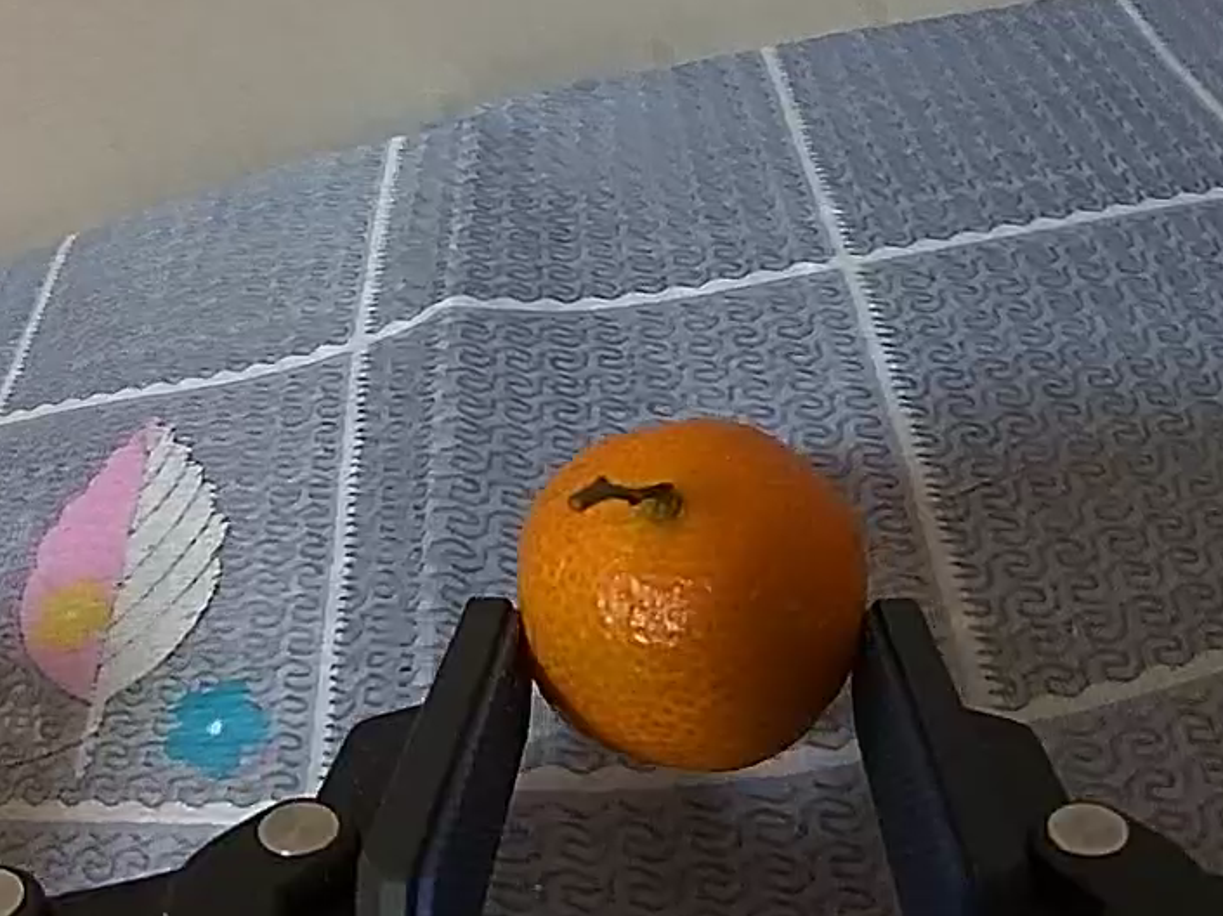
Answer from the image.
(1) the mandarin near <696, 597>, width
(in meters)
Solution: 0.038
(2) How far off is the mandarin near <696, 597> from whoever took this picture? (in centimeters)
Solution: 10.4
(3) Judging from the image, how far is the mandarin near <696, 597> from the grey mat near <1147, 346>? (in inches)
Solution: 4.7
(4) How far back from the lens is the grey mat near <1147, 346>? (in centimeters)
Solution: 18.5
